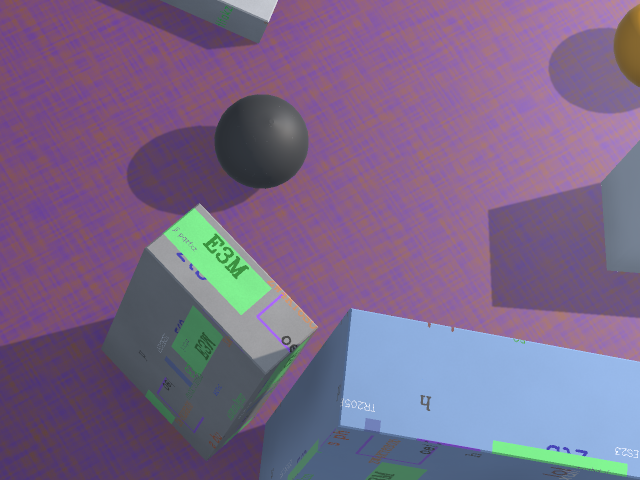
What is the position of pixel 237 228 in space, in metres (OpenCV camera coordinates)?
(-0.050, -0.007, 1.229)

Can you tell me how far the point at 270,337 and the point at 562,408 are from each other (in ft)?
0.49

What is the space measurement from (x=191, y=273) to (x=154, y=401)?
15.7 cm

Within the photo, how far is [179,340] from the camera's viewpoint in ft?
3.54

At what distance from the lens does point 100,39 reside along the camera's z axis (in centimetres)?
125.4

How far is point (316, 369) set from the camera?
1.06 metres

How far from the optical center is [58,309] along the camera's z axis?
118.3 cm

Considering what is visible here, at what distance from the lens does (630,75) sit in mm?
1308

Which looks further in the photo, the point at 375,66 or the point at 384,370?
the point at 375,66

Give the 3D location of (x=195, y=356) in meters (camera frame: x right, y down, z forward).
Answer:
(-0.066, 0.062, 1.078)

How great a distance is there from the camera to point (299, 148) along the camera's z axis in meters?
1.21

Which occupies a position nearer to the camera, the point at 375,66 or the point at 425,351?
the point at 425,351

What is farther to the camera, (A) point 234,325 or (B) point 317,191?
(B) point 317,191

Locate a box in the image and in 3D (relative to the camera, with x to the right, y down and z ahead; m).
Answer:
(205, 331), at (-0.059, 0.047, 1.046)

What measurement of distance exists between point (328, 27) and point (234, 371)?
0.32 m

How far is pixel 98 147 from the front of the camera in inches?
48.30

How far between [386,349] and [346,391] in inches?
1.22

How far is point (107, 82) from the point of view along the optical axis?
1.24 metres
